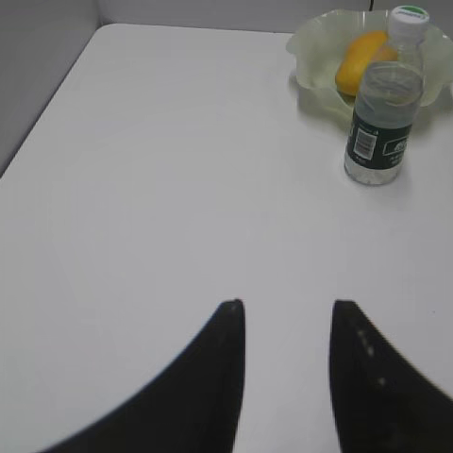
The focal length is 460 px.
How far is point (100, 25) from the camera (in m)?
0.692
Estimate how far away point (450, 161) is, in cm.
51.5
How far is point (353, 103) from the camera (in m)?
0.570
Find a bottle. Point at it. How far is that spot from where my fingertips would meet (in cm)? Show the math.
Where the fingertips would meet: pixel (287, 346), depth ≈ 12.0 cm
Bottle: pixel (386, 106), depth ≈ 41.5 cm
Ahead = object depth - fingertip depth = 41.5 - 12.0 = 29.5 cm
Right of the fingertips ≈ 9.5 cm
Down from the fingertips ≈ -12.7 cm
Total distance = √(ahead² + right² + down²) = √(29.5² + 9.5² + (-12.7)²) = 33.5 cm
